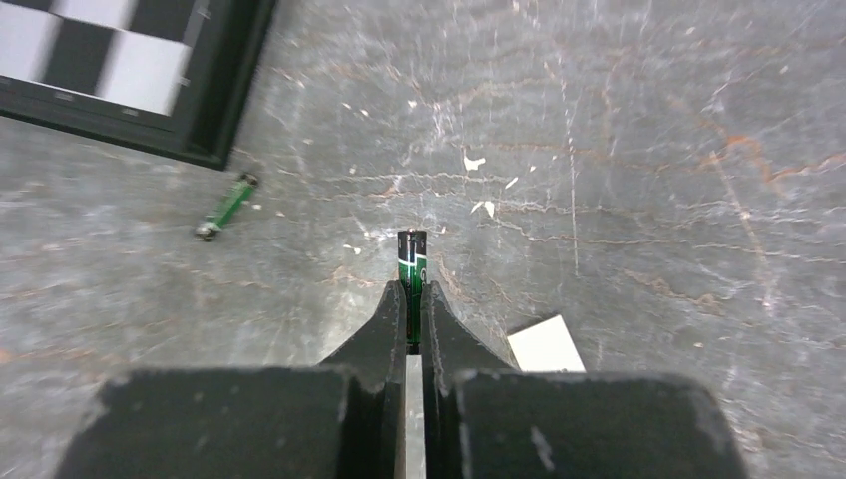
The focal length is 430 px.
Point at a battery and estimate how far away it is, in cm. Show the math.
Location: (215, 220)
Endpoints: (200, 239), (254, 175)
Size in pixels = sqrt((254 - 200)^2 + (239 - 175)^2) = 84 px
Real size: about 4.4 cm
Depth = focal length * real size / size in pixels = 430 * 4.4 / 84 = 22.5 cm
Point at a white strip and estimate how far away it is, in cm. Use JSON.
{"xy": [542, 343], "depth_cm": 21.1}
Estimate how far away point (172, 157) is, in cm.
23.8
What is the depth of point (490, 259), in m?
0.22
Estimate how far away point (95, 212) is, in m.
0.24
